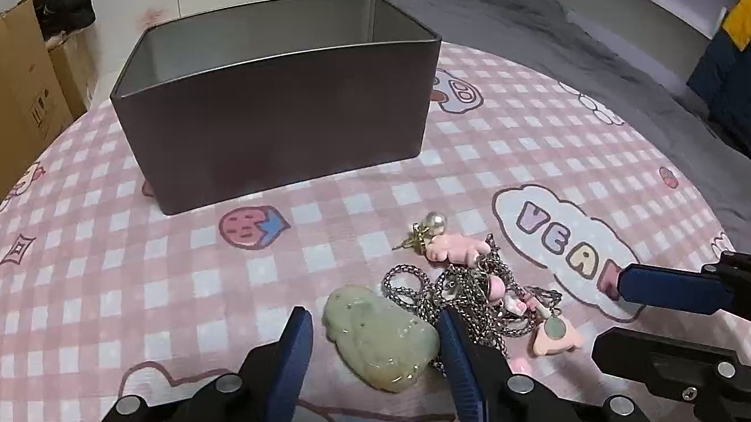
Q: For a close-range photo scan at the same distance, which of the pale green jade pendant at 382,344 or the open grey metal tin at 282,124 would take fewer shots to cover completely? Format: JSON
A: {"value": "the pale green jade pendant"}
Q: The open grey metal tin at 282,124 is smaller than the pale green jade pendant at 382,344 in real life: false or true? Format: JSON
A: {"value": "false"}
